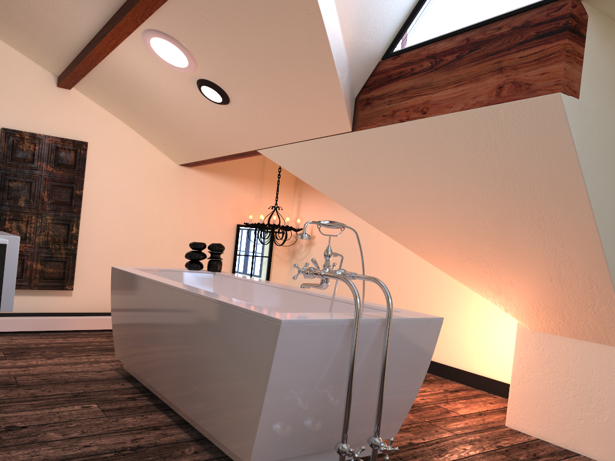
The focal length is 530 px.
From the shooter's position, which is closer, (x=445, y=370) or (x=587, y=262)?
(x=587, y=262)

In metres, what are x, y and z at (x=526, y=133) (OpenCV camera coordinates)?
(0.90, -0.48, 2.18)

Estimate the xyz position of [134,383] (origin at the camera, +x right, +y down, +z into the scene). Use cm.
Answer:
(-102, 78, 314)

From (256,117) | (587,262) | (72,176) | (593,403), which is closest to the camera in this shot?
(587,262)

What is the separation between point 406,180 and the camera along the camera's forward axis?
2.86 m

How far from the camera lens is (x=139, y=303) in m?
2.96

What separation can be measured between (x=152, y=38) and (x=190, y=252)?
1.40m

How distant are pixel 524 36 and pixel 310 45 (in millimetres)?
934

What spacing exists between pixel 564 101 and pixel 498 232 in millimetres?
766

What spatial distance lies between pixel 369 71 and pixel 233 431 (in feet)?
6.40

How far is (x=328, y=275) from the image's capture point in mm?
2041

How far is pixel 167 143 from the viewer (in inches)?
186

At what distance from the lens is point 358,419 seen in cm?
216

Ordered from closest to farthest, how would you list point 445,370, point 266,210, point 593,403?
point 593,403, point 445,370, point 266,210

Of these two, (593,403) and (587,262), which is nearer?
(587,262)

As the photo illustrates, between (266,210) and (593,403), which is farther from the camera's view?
(266,210)

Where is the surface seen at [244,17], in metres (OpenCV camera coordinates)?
(-0.30, -1.12, 2.54)

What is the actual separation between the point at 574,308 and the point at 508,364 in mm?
1137

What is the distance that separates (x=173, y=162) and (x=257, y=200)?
0.96m

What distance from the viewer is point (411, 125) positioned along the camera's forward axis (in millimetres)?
2615

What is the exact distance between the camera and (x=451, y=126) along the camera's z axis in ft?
8.00

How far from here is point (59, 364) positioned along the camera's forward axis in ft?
11.3

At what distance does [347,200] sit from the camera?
11.1 feet
